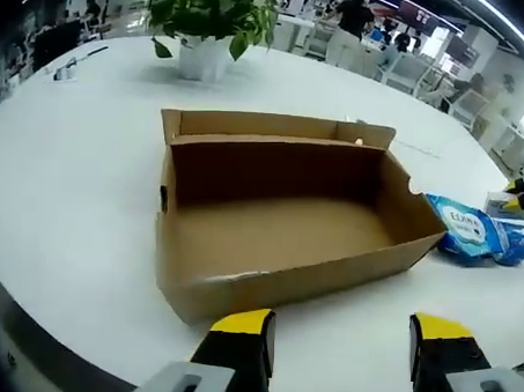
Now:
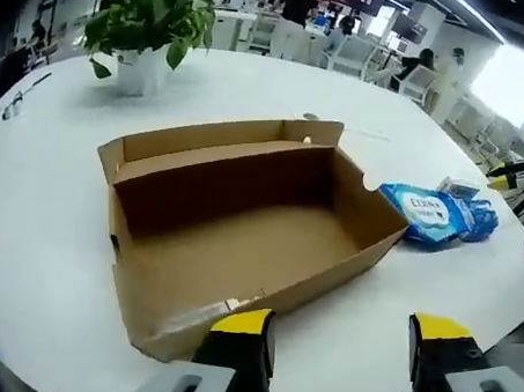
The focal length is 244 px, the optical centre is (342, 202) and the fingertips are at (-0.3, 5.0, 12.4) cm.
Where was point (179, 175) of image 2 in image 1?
[236, 149]
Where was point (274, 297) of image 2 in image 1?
[309, 271]
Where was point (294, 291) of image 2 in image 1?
[325, 276]
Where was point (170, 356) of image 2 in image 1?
[192, 318]
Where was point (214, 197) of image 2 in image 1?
[265, 177]
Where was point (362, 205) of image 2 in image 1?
[404, 207]
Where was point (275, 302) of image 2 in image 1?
[308, 278]
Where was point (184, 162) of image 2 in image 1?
[242, 139]
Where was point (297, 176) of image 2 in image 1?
[346, 172]
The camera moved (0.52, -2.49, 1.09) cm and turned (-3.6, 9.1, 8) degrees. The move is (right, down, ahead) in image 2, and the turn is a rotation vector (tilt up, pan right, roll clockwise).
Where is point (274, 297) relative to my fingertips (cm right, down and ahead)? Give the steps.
Same point in image 1: (309, 271)
Lens distortion: too large to triangulate
Depth by eye ≈ 17.2 cm
Right of the camera ≈ -5.2 cm
Down from the camera ≈ 7.3 cm
From the fingertips = (right, down, depth) - fingertips = (-5.2, 7.3, 17.2) - (-0.3, 5.0, 12.4) = (-4.9, 2.3, 4.8) cm
If I closed now, would that point be between the fingertips? no
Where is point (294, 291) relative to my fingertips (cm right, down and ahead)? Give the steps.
Same point in image 1: (325, 276)
Lens distortion: too large to triangulate
Depth by eye ≈ 18.9 cm
Right of the camera ≈ -4.0 cm
Down from the camera ≈ 7.4 cm
From the fingertips = (right, down, depth) - fingertips = (-4.0, 7.4, 18.9) - (-0.3, 5.0, 12.4) = (-3.7, 2.4, 6.5) cm
If I closed now, would that point be between the fingertips? no
